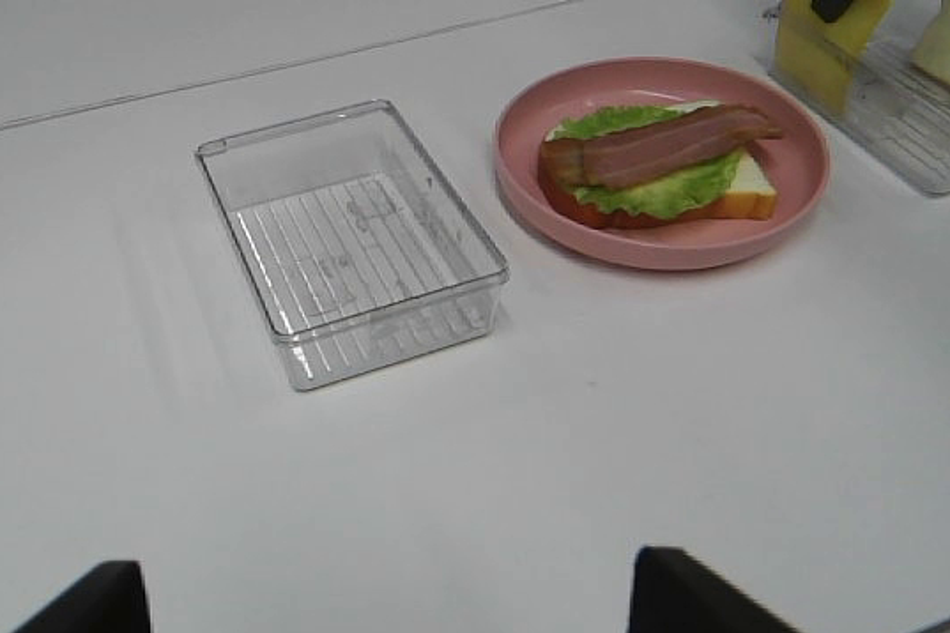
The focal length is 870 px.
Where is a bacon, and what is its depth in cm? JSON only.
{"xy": [630, 158], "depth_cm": 55.0}
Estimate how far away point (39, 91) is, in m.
0.695
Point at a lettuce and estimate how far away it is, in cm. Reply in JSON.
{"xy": [687, 190], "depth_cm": 53.7}
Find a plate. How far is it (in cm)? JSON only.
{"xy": [796, 160], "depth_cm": 56.5}
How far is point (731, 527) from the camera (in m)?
0.409
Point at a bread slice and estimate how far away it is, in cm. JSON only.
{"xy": [749, 198], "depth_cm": 53.8}
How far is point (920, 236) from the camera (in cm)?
54.1
